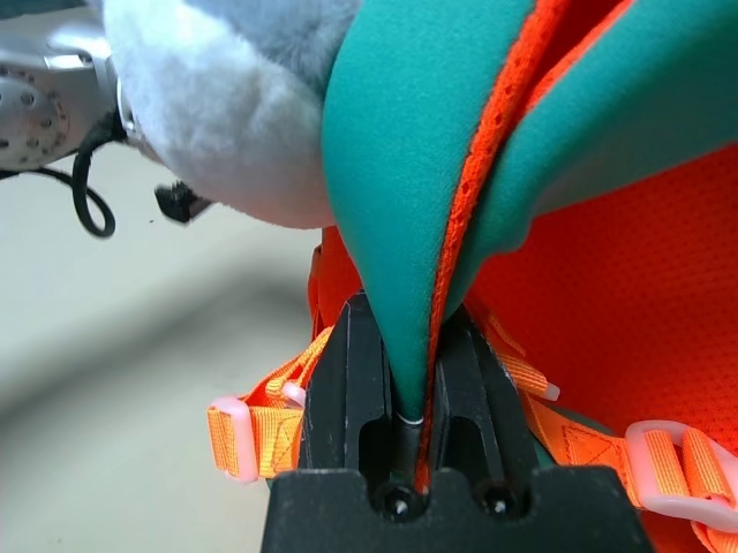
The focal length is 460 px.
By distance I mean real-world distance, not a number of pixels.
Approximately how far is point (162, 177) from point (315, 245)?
0.819 feet

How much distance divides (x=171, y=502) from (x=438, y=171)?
234 mm

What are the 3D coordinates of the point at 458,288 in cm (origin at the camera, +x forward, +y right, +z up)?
(8.7, 1.8, -0.2)

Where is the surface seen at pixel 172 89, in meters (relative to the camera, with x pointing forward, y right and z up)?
(0.109, -0.046, 0.045)

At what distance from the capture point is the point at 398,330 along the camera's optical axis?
0.297 ft

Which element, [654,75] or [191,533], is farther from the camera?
[191,533]

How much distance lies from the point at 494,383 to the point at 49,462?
0.909 feet

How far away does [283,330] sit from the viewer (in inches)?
12.92

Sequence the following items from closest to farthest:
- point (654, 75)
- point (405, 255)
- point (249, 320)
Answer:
point (654, 75) → point (405, 255) → point (249, 320)

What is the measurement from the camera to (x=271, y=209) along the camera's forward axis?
134mm

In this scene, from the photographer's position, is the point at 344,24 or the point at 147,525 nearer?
the point at 344,24

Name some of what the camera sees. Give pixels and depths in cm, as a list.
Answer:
- teal-green strap [427,172]: 7.8 cm

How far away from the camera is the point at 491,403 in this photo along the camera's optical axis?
0.266 ft

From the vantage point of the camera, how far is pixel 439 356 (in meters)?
0.093

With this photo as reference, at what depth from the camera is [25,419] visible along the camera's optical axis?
0.279 m

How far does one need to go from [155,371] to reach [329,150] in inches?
10.40

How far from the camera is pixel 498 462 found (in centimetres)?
7.1

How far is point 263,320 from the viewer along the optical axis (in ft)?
1.103
